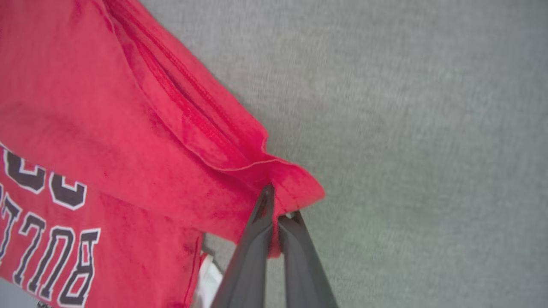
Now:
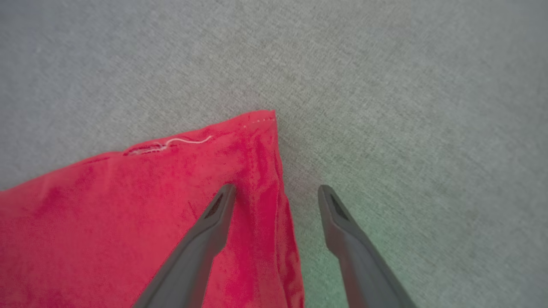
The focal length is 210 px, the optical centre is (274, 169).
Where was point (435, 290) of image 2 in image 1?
[196, 12]
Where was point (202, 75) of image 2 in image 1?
out of view
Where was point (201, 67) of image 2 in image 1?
out of view
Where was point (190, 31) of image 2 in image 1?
out of view
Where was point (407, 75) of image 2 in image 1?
out of view
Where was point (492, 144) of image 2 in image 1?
out of view
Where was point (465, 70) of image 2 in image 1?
out of view
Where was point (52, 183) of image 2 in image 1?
out of view
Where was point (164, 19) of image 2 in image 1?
out of view
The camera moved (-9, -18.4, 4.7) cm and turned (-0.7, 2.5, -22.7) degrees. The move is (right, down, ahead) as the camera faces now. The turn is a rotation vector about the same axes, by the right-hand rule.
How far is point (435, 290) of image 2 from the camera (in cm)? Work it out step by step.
In image 1: (196, 12)
Lens distortion: small
With the camera's turn undone = (196, 12) rotated by (0.7, -2.5, 22.7) degrees = (254, -14)
Shift in y = -14 - 290 = -304 px
Pixels from centre = -14 - 169 = -183 px
Depth = (focal length * move down - pixels from centre * move ahead) / shift = (210 * (-18.4) - (-183) * 4.7) / (-304) = (-3864 - (-860.1)) / (-304) = -3003.9 / (-304) = 9.9 cm
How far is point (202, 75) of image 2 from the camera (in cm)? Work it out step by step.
In image 1: out of view, so can't triangulate
Depth ~ 12.1 cm
